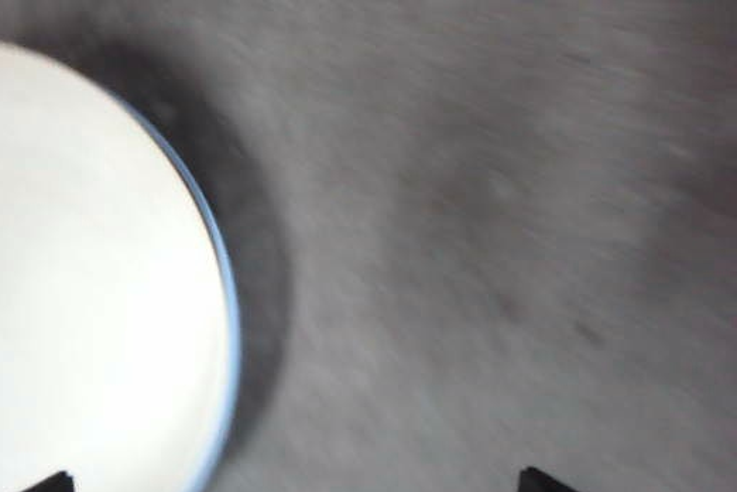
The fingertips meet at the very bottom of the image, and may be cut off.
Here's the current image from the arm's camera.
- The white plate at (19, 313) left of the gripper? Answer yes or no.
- yes
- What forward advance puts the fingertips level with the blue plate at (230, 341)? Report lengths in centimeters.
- 10.1cm
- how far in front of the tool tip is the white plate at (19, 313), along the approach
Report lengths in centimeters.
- 13.3cm
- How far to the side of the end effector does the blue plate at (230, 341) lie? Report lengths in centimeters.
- 2.3cm to the left
